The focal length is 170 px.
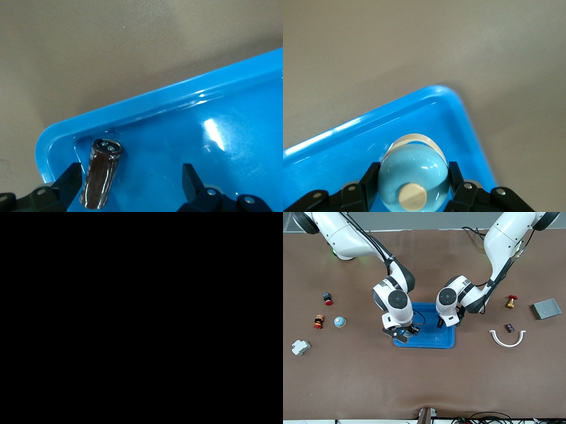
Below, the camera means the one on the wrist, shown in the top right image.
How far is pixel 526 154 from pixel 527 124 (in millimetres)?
47

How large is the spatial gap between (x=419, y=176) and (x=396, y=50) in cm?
18.4

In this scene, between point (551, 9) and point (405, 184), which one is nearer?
point (405, 184)

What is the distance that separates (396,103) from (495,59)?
15.3 cm

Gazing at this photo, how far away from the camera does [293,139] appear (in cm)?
25.5

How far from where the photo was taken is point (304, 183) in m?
0.255

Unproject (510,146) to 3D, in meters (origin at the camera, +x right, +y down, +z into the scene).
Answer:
(0.127, 0.060, 0.255)

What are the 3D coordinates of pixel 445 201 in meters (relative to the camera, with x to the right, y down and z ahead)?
(0.028, 0.134, 0.241)

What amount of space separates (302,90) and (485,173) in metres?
0.285

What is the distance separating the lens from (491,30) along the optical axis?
0.242 m

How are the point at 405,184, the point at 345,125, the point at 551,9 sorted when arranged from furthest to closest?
the point at 551,9 > the point at 345,125 > the point at 405,184

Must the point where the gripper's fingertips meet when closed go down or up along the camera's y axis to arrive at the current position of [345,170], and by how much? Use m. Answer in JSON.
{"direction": "down", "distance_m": 0.036}

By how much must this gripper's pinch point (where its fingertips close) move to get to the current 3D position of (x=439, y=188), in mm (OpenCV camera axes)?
(21, -1, -42)

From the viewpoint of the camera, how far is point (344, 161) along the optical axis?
0.253 metres

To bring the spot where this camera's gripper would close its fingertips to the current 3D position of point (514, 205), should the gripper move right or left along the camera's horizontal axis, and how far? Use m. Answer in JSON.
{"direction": "right", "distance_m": 0.059}

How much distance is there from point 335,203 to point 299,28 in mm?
252

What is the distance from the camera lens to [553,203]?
262 mm

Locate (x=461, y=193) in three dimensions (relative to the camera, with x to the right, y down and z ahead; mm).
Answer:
(22, 53, 105)

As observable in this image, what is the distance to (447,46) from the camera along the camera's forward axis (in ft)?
0.800

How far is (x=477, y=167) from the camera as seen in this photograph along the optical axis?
8.92 inches

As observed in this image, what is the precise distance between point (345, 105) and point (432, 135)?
134 millimetres

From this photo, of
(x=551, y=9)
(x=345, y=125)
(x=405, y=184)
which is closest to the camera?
(x=405, y=184)

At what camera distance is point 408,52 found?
0.245 meters

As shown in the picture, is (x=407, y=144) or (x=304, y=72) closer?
(x=407, y=144)

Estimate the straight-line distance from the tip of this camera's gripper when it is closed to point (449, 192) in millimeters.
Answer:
104

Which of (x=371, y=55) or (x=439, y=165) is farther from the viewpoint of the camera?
(x=371, y=55)

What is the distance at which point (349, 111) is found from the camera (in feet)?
0.824
